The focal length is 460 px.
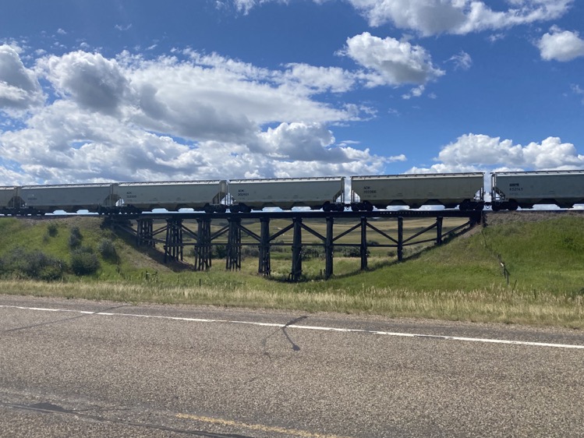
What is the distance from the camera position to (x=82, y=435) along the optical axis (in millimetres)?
4395

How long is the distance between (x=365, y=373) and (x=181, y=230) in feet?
103

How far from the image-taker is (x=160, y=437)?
432 centimetres

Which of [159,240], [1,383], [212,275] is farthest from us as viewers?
[159,240]

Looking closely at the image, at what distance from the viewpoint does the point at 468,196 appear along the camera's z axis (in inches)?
1166

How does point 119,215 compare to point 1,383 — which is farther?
point 119,215

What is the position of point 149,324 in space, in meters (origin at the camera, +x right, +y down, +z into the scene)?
(-2.79, 2.07, 9.09)

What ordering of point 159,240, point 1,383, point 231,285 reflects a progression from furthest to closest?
point 159,240 > point 231,285 > point 1,383

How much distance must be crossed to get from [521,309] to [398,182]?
20849mm

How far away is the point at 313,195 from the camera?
32.0 metres

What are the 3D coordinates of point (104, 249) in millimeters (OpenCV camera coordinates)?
(-12943, 2121, 31969)

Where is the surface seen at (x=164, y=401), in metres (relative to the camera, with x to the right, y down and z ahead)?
(-1.41, 2.02, 5.13)

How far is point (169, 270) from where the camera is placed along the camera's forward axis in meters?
33.0

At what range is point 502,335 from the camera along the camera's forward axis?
7832 mm

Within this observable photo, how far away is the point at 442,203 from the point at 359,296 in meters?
18.6

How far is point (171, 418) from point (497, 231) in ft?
83.8

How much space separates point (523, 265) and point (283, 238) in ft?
188

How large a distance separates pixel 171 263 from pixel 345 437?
31762 mm

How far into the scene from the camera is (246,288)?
17.5m

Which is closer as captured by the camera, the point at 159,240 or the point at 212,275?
the point at 212,275

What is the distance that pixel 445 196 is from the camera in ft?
98.1

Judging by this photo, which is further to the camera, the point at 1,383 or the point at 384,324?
the point at 384,324

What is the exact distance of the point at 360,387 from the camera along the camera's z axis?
216 inches
